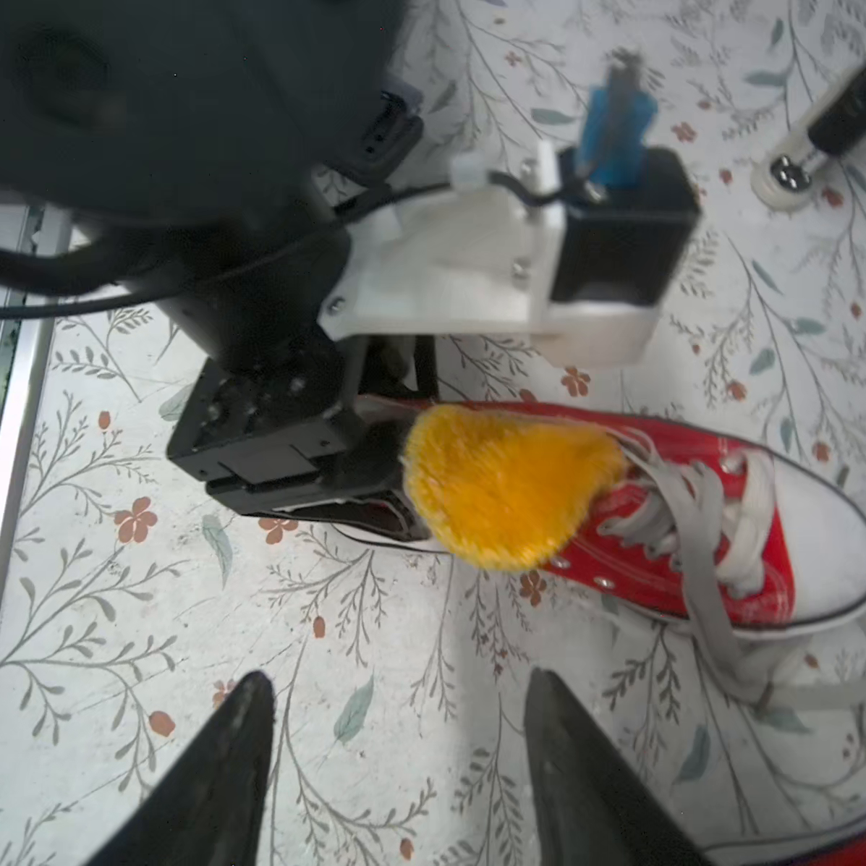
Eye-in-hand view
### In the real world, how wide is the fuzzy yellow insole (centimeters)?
5.6

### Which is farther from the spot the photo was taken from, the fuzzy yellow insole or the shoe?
shoe

